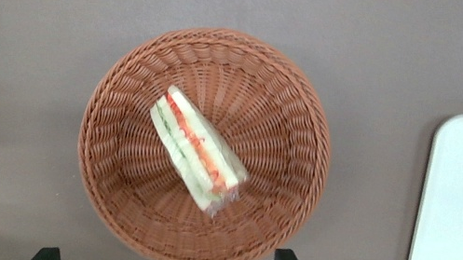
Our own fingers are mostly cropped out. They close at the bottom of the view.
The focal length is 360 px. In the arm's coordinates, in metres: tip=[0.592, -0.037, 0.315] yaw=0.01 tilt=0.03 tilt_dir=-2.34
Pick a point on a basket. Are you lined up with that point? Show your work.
Basket: pixel (260, 101)
Spot straight below the gripper: (188, 149)
Gap right in the picture ≈ 0.086 m
Gap up in the picture ≈ 0.042 m
Picture right, in the arm's axes = (cos(yaw), sin(yaw)) = (cos(0.01), sin(0.01)) = (1.000, 0.010)
Picture up, in the arm's axes = (-sin(yaw), cos(yaw)) = (-0.010, 1.000)
Move = gap right * picture right + gap up * picture up = 0.086 * (1.000, 0.010) + 0.042 * (-0.010, 1.000) = (0.086, 0.043) m
Target = tip + move = (0.592, -0.037) + (0.086, 0.043) = (0.678, 0.006) m
Length of the move = sqrt(0.086^2 + 0.043^2) = 0.096 m
Lined up (within 0.02 m)? 0.096 >= 0.02, so no
